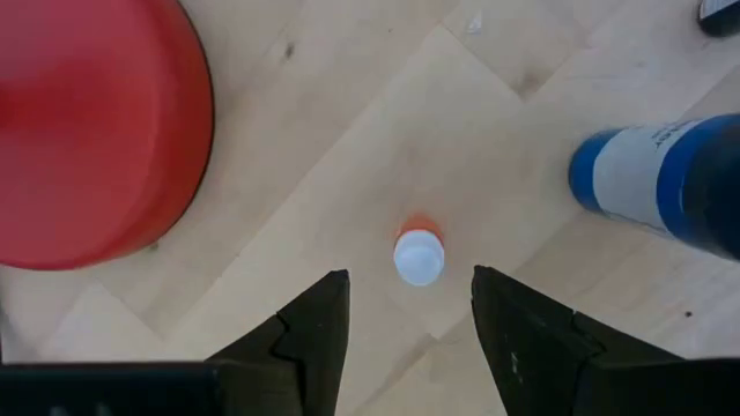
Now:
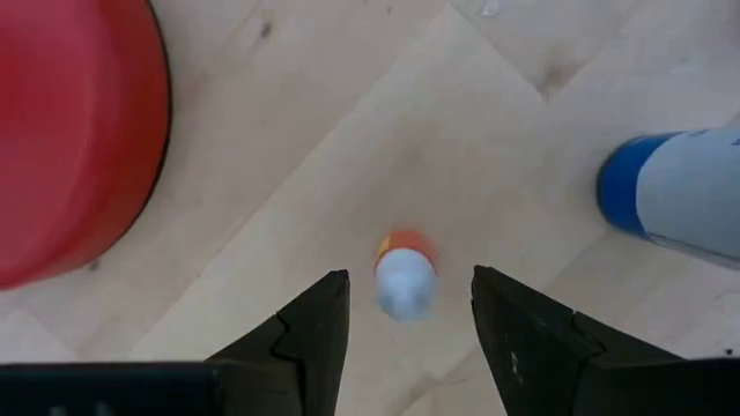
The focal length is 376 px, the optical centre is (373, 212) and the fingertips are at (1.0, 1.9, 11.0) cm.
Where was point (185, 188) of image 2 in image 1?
[226, 182]
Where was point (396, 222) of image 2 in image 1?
[403, 208]
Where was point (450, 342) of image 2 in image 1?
[449, 307]
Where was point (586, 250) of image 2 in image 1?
[562, 228]
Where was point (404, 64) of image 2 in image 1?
[404, 75]
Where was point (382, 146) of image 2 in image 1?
[389, 144]
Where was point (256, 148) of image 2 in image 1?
[283, 148]
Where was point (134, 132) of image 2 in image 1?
[187, 137]
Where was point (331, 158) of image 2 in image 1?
[346, 156]
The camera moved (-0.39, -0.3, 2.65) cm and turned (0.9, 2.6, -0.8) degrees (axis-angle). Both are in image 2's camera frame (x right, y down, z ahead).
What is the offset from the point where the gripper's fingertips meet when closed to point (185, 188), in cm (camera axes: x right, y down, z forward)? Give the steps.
Same point in image 1: (226, 182)
Lens distortion: small
With the camera's turn undone = (226, 182) rotated by (-0.9, -2.6, 0.8) degrees = (207, 185)
Shift in x = 207 − 185 = 22 px
Pixels from centre = 207 − 373 = -166 px
Depth = (focal length × move right − pixels from centre × move ahead) ÷ shift = (376 × (-0.39) − (-166) × 2.65) ÷ 22 = (-146.64 − (-439.9)) ÷ 22 = 293.26 ÷ 22 = 13.3 cm
Right of the camera = (x − centre x) × depth ÷ focal length = (185 − 373) × 13.3 ÷ 376 = -6.7 cm
Down from the camera = (y − centre y) × depth ÷ focal length = (188 − 212) × 13.3 ÷ 376 = -0.8 cm
Offset = (right, down, depth) − fingertips = (-6.7, -0.8, 13.3) − (1.0, 1.9, 11.0) = (-7.7, -2.7, 2.3) cm
Would closing now pinch that exact spot? no
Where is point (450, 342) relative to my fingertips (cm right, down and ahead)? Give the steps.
Same point in image 1: (449, 307)
Lens distortion: small
With the camera's turn undone = (449, 307) rotated by (-0.9, -2.6, 0.8) degrees = (430, 313)
Shift in y = 313 − 342 = -29 px
Pixels from centre = 313 − 212 = 101 px
Depth = (focal length × move down − pixels from centre × move ahead) ÷ shift = (376 × (-0.3) − 101 × 2.65) ÷ (-29) = (-112.8 − 267.65) ÷ (-29) = -380.45 ÷ (-29) = 13.1 cm
Right of the camera = (x − centre x) × depth ÷ focal length = (450 − 373) × 13.1 ÷ 376 = 2.7 cm
Down from the camera = (y − centre y) × depth ÷ focal length = (342 − 212) × 13.1 ÷ 376 = 4.5 cm
Offset = (right, down, depth) − fingertips = (2.7, 4.5, 13.1) − (1.0, 1.9, 11.0) = (1.7, 2.6, 2.1) cm
Would closing now pinch that exact spot? no
